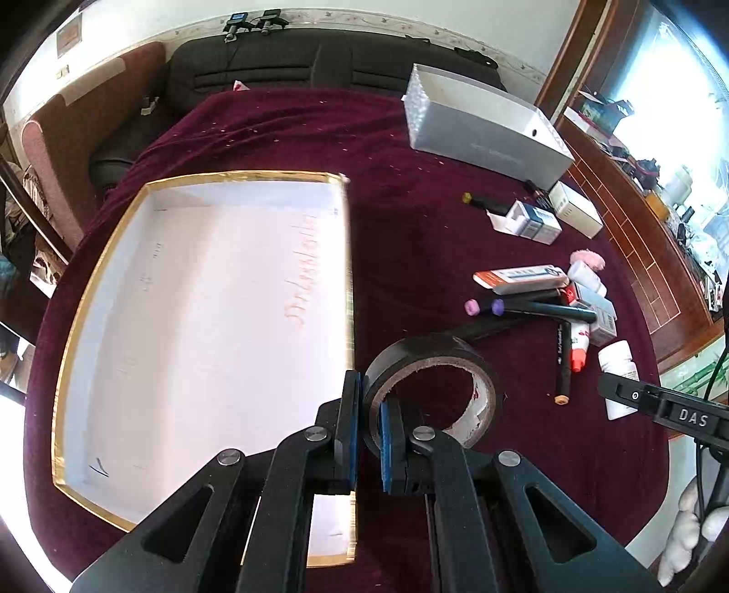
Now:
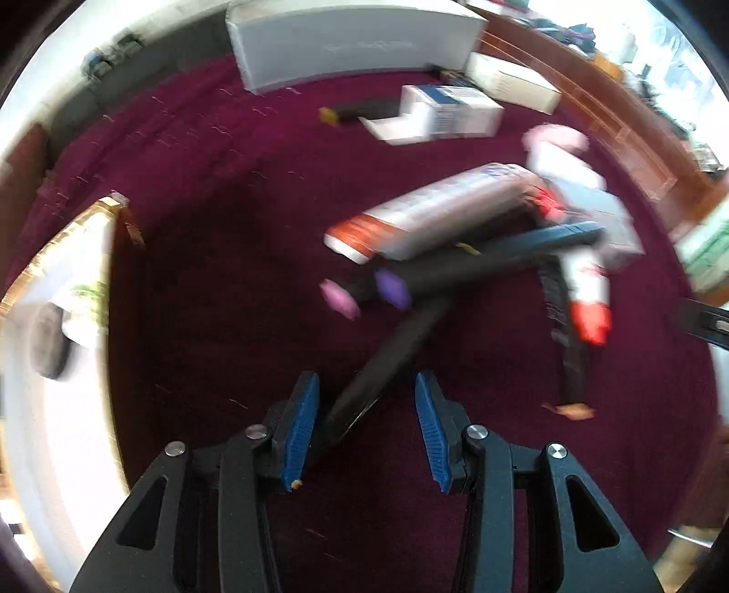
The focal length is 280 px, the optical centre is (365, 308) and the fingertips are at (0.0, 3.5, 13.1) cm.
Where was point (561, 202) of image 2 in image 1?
[579, 297]
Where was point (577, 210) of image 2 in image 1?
[586, 303]
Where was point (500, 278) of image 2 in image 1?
[538, 323]
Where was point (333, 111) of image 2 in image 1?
[471, 196]
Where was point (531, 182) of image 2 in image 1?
[566, 282]
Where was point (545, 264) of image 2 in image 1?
[562, 323]
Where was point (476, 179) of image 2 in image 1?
[540, 272]
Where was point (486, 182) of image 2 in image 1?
[545, 275]
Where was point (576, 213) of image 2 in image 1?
[585, 305]
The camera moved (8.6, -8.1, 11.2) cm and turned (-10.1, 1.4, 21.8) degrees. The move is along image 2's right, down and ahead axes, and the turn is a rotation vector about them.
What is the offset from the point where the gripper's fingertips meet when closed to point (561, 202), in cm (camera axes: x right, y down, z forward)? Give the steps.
In image 1: (579, 297)
Lens distortion: too large to triangulate
Estimated depth ≈ 14.6 cm
Right of the camera ≈ 13.4 cm
Down from the camera ≈ -7.2 cm
Offset = (right, down, depth) - fingertips = (13.4, -7.2, 14.6) - (0.0, 3.5, 13.1) = (13.4, -10.7, 1.5) cm
Would the fingertips close on that exact spot? no
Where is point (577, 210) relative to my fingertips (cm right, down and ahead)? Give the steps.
In image 1: (586, 303)
Lens distortion: too large to triangulate
Estimated depth ≈ 14.3 cm
Right of the camera ≈ 14.7 cm
Down from the camera ≈ -6.8 cm
Offset = (right, down, depth) - fingertips = (14.7, -6.8, 14.3) - (0.0, 3.5, 13.1) = (14.7, -10.3, 1.2) cm
Would the fingertips close on that exact spot? no
